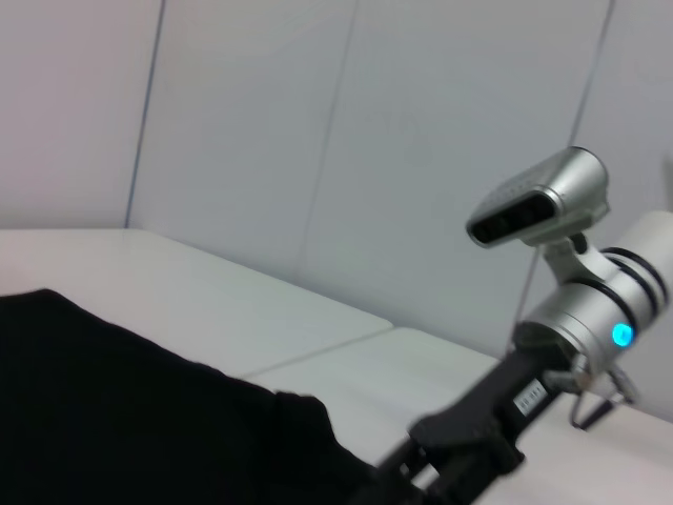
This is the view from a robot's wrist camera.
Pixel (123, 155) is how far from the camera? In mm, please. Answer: around 1165 millimetres
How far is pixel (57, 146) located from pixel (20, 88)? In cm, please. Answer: around 10.9 centimetres
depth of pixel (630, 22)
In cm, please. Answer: around 85.5 centimetres
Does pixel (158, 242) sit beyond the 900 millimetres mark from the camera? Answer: yep
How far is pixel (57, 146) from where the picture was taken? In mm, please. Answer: around 1050 millimetres
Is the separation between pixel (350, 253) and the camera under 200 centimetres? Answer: yep
